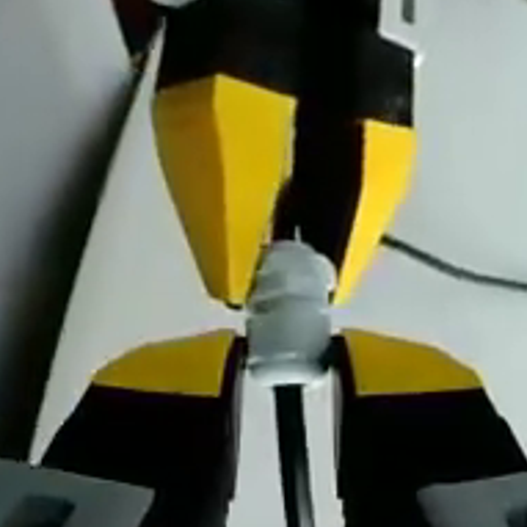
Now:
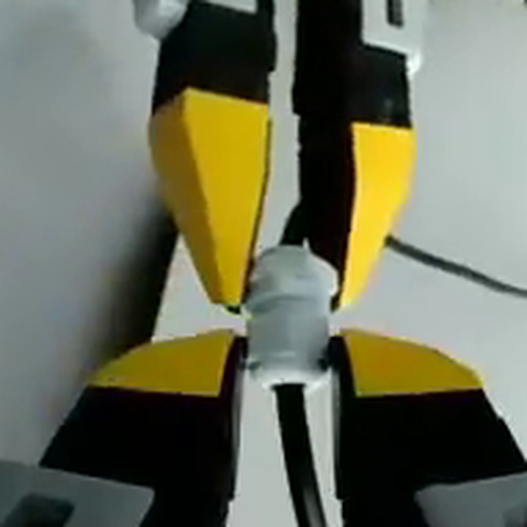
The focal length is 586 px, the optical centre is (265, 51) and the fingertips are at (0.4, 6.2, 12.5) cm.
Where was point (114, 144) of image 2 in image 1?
[53, 84]
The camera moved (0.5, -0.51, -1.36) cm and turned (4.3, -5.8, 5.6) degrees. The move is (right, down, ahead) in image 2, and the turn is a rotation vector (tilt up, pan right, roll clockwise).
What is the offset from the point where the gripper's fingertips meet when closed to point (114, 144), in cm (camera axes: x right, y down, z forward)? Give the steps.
In image 1: (53, 84)
Lens distortion: small
Corrected for the turn = (53, 84) rotated by (-4.3, 5.8, -5.6) degrees = (123, 144)
Disparity in x = 123 - 114 = 9 px, too small to triangulate
Estimated depth ≈ 35.3 cm
Right of the camera ≈ -9.4 cm
Down from the camera ≈ 5.8 cm
From the fingertips = (right, down, depth) - fingertips = (-9.4, 5.8, 35.3) - (0.4, 6.2, 12.5) = (-9.8, -0.4, 22.8) cm
Between the fingers? no
